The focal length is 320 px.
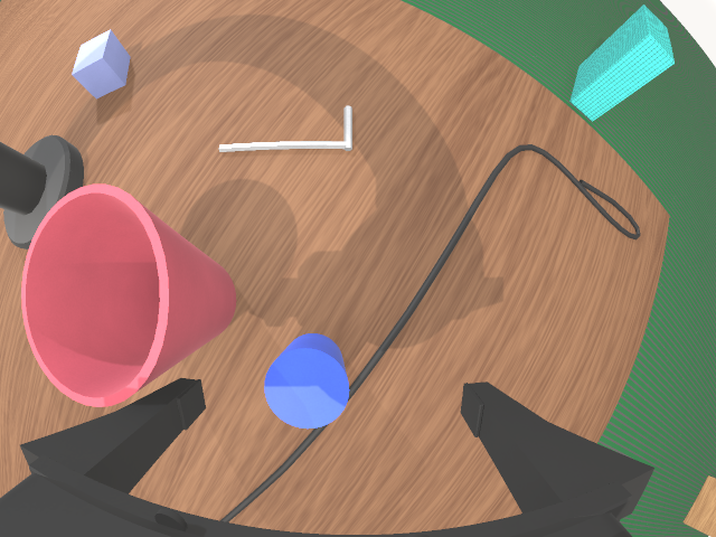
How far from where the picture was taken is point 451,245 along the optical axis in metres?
0.18

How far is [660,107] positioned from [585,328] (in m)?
2.08

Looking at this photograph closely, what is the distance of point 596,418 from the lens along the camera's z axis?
0.604 ft

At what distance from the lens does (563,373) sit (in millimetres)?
185

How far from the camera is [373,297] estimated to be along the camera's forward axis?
0.586ft

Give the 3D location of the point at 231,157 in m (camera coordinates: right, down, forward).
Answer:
(-0.078, -0.069, 0.179)

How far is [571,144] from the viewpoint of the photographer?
20.5cm

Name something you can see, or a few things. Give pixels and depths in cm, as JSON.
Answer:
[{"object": "cylinder", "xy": [308, 383], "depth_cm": 11.6}, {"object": "block", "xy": [102, 65], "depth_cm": 14.6}, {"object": "hex key", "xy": [300, 144], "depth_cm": 17.9}, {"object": "cup", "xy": [116, 295], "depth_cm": 12.2}]

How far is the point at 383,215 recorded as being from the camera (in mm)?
184

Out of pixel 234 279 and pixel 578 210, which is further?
pixel 578 210

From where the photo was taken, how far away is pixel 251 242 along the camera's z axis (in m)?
0.17

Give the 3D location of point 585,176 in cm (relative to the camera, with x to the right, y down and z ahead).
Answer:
(18.1, -7.3, 20.3)

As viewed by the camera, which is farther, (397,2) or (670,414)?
(670,414)

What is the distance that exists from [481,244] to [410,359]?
82 mm

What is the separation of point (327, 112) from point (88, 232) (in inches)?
6.04

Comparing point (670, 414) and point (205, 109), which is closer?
point (205, 109)

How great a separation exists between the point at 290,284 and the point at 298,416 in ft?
0.26

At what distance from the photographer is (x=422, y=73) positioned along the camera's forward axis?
0.20 m
